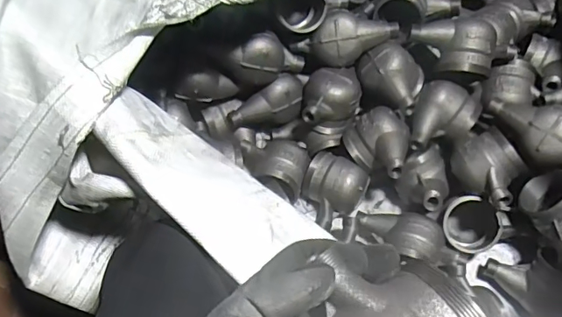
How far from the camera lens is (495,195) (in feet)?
2.157

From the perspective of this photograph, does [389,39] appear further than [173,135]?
Yes

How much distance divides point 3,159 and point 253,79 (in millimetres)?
364

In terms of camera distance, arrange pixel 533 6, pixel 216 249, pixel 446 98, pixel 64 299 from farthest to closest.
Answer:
pixel 533 6, pixel 446 98, pixel 64 299, pixel 216 249

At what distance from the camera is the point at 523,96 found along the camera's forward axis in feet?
2.455

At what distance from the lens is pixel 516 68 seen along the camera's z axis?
0.763 metres

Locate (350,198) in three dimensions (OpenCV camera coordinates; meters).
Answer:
(0.100, 0.057, 0.736)

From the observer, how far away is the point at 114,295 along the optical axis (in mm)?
438

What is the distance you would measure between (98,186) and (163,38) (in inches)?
10.49

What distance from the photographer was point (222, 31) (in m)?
0.718

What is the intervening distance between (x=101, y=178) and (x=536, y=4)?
72.5cm

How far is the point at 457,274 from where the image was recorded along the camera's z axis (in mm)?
645

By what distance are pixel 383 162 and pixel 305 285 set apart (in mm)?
485

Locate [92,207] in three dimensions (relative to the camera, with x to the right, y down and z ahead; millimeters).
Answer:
(-181, 47, 494)

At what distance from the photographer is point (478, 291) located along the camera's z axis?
2.154ft

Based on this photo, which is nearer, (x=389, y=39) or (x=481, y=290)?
(x=481, y=290)

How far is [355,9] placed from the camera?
78.7 cm

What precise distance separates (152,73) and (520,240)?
57.3cm

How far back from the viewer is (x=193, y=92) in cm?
72.4

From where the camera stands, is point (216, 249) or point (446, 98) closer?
point (216, 249)

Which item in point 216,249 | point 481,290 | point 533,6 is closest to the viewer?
point 216,249

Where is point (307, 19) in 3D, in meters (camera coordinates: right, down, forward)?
(0.039, -0.205, 0.759)

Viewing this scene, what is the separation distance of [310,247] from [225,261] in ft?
0.450
